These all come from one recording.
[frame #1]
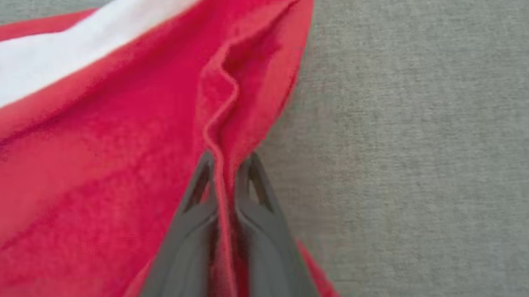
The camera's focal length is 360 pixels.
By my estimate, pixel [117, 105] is 12 centimetres from the camera.
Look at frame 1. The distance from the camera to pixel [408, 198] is 12 centimetres.
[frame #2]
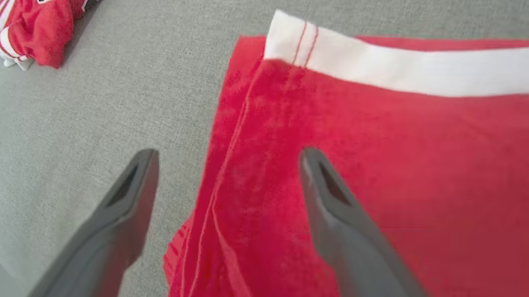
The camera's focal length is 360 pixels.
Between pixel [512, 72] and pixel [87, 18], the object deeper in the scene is pixel [87, 18].
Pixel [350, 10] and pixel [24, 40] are 30 centimetres apart.
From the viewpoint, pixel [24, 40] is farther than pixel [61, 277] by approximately 25 centimetres.
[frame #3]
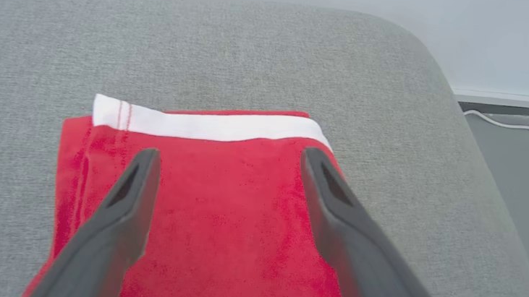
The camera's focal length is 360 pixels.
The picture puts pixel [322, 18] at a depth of 35 centimetres.
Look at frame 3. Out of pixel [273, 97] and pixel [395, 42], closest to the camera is pixel [273, 97].
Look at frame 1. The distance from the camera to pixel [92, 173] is 12 centimetres.
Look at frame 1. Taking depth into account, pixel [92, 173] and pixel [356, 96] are 10 centimetres apart.
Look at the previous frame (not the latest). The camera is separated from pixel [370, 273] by 7 centimetres.
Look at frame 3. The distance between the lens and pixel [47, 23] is 25 centimetres.
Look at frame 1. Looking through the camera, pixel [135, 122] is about 12 centimetres away.
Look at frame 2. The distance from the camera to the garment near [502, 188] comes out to 14 centimetres.
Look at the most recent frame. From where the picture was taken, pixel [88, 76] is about 23 centimetres away.
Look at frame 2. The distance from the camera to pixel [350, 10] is 20 centimetres.
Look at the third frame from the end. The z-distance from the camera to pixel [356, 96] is 13 centimetres.
